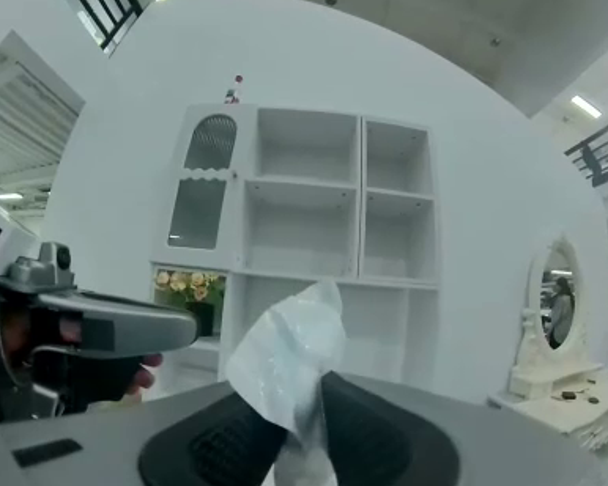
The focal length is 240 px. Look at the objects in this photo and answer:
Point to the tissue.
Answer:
(289, 351)

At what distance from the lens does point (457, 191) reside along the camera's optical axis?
3.480ft

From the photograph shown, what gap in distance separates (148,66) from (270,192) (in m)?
1.435

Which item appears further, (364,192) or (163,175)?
(163,175)

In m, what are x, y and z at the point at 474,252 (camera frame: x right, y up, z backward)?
(0.823, -0.038, -1.001)

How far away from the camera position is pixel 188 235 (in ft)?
2.479

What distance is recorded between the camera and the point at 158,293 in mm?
735

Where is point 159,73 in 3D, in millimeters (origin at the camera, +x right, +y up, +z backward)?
(-932, 1122, -1230)

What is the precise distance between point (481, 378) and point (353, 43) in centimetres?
205.2

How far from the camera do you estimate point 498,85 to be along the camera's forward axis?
353.2cm

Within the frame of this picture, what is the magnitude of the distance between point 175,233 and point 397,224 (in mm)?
898

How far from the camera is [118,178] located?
1.079 meters

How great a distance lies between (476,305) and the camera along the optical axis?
0.952m

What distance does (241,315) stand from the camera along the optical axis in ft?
2.943

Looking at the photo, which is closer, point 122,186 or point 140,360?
point 140,360

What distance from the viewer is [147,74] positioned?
123.6cm

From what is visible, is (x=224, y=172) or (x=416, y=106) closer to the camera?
(x=224, y=172)

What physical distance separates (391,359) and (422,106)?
1.333 m
